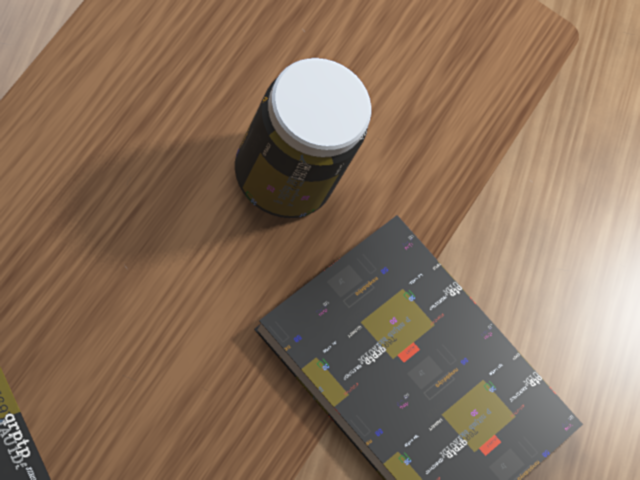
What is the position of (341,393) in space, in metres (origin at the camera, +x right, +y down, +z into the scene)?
(0.015, 0.106, 1.341)

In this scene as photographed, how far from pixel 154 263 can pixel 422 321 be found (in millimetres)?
194

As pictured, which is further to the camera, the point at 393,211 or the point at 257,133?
the point at 393,211

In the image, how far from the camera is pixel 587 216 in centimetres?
146.9

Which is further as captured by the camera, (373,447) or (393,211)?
(393,211)

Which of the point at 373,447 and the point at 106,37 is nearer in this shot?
the point at 373,447

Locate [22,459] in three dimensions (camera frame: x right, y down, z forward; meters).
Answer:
(-0.190, 0.140, 1.241)

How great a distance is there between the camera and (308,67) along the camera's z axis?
52.13 inches

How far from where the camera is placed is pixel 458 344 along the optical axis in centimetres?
137.9

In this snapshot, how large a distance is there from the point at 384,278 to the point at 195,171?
0.157m

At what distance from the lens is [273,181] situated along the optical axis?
1.354 m

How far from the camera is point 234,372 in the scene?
1347 millimetres

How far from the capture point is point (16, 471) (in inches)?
48.71

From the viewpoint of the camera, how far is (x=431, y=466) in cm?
133.7

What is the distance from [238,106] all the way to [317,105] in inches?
5.17

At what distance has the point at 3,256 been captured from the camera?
4.391ft

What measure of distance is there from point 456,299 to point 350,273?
8.0 cm
